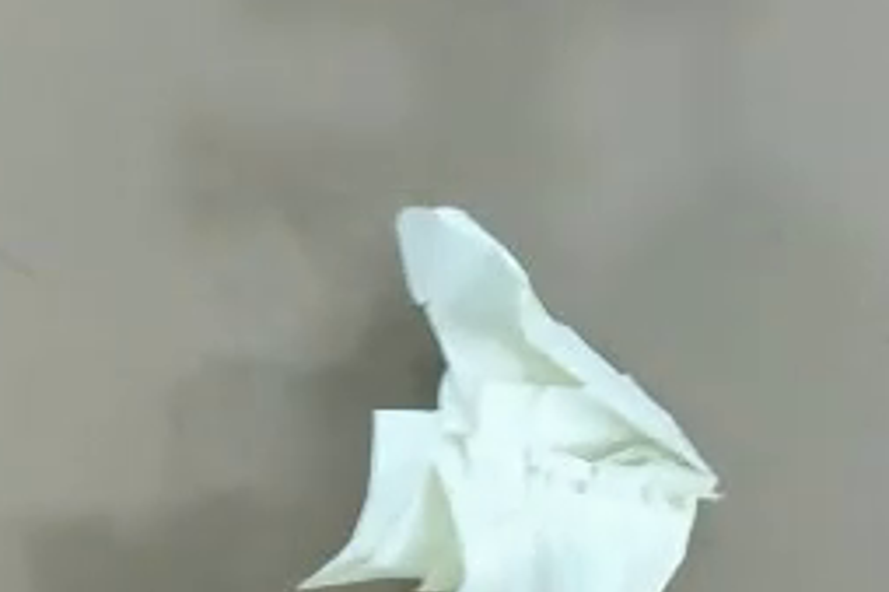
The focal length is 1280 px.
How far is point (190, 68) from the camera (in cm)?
18.5
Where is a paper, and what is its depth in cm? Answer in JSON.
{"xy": [537, 499], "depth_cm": 17.4}
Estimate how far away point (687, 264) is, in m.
0.196
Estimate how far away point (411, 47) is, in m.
0.187
